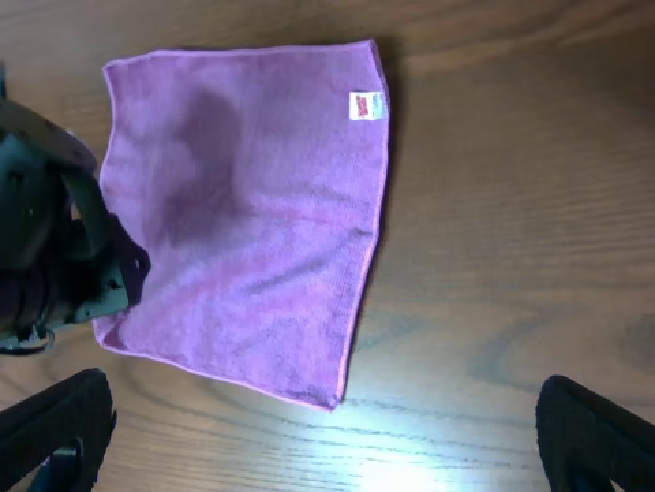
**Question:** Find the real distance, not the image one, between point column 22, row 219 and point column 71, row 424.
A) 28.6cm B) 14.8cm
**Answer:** B

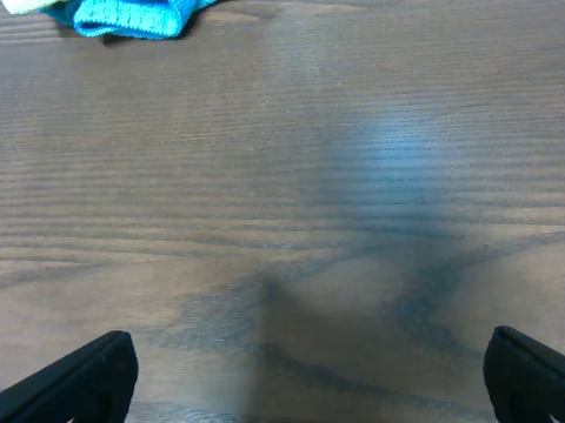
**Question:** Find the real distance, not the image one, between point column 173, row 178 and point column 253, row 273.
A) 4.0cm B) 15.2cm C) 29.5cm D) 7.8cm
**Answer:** D

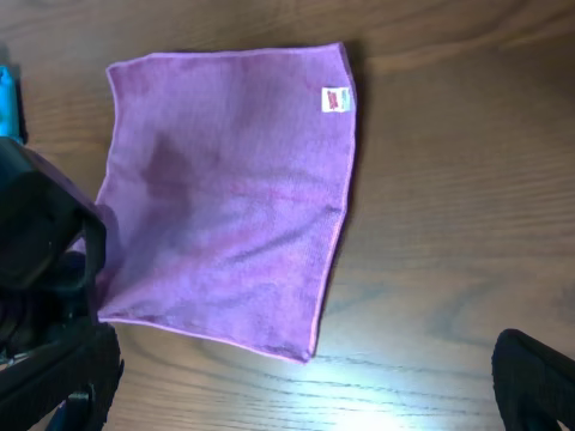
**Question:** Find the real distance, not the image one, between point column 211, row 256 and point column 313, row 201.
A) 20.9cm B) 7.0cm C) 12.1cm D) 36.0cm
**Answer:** C

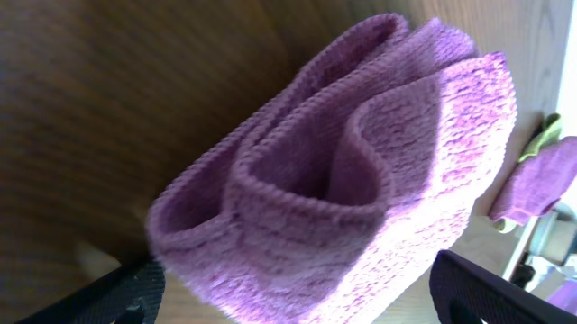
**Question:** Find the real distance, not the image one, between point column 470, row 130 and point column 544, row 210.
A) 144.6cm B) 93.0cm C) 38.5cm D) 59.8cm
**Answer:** D

